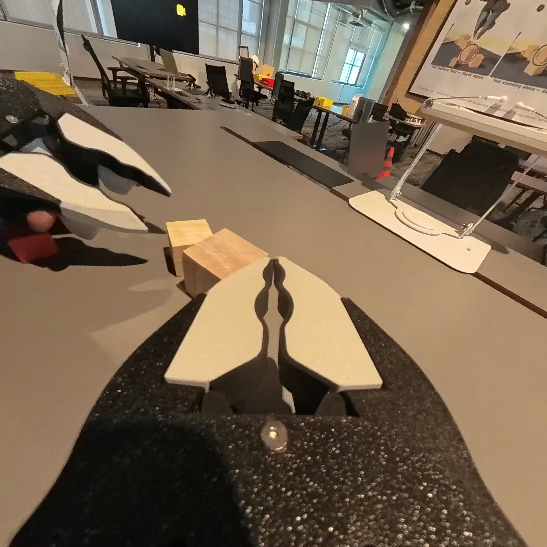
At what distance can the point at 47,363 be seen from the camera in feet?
0.502

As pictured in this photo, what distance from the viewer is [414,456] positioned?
0.045m

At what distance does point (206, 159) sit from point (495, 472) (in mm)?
538

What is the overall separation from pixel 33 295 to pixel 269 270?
204 millimetres

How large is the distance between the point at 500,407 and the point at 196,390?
10.33 inches

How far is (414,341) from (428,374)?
0.032 m

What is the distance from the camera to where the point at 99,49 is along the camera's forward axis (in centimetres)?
461.1

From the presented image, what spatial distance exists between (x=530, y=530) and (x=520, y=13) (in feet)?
1.775

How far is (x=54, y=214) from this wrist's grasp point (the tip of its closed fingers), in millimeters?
173

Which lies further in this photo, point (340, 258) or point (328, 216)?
point (328, 216)

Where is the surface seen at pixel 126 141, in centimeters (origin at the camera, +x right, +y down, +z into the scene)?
(-27.6, -24.7, 43.0)

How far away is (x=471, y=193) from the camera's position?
2.115 metres

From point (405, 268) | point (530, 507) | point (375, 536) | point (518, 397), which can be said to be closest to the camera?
point (375, 536)

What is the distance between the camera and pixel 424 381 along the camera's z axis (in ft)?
0.207

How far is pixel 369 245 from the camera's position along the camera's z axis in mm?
335

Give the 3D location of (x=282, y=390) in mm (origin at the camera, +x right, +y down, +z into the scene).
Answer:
(7, 86, 169)

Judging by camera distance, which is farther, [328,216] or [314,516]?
[328,216]

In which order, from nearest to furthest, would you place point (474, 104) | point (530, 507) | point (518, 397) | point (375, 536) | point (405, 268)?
point (375, 536), point (530, 507), point (518, 397), point (405, 268), point (474, 104)

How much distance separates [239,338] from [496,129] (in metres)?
0.471

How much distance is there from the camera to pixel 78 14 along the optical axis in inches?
173.81

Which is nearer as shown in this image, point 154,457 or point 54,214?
point 154,457

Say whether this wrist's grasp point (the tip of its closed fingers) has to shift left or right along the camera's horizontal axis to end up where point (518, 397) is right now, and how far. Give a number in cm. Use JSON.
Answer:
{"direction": "right", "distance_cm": 21.7}

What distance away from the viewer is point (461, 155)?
2168mm

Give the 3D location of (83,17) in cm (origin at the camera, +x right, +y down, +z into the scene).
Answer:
(-369.7, -498.6, 447.5)

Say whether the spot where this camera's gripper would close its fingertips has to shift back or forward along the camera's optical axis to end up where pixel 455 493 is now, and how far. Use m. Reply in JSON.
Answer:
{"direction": "back", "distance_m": 0.102}

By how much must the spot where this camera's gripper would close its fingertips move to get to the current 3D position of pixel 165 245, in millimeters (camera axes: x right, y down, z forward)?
(-119, -20, 112)

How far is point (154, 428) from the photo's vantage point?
0.049 meters
